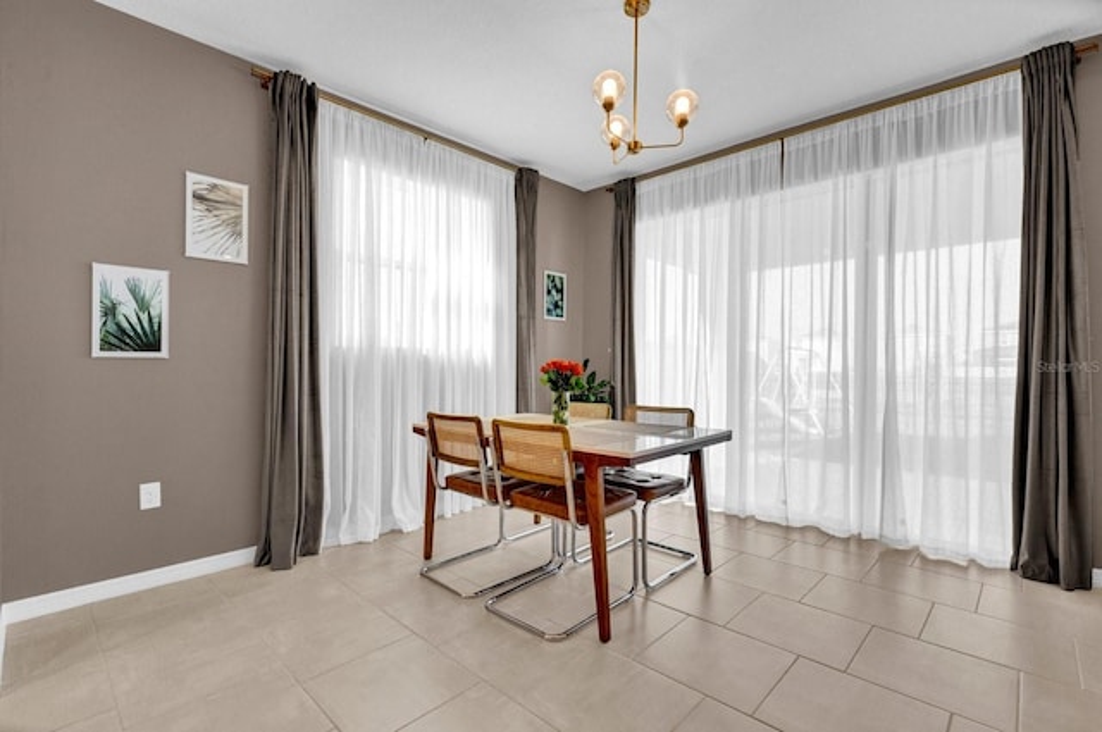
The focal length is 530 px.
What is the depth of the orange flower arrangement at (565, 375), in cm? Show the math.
Edge pixels: (539, 372), (584, 372)
Real span ≈ 23.8 cm
Span in the image = 584 − 539 = 45 px
Distance = focal length × real span ÷ span in the image = 530 × 23.8 ÷ 45 = 280.3 cm
